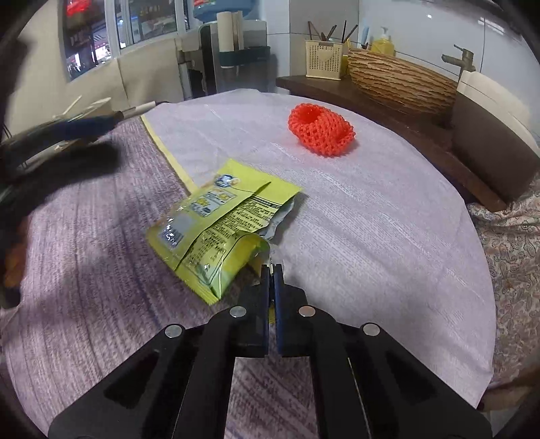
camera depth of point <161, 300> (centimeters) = 13.6
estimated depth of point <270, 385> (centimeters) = 9.8
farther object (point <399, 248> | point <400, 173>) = point <400, 173>
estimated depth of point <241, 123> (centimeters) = 31.0
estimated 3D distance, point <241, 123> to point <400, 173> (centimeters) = 24.8
